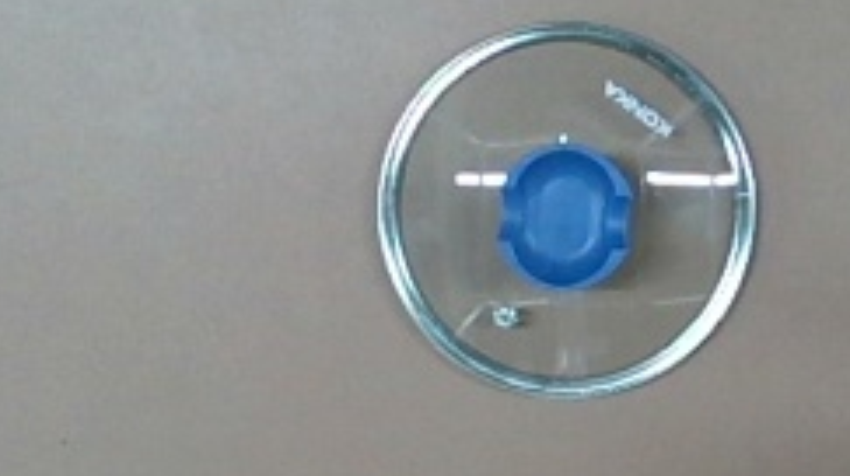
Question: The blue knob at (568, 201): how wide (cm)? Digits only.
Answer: 5.6

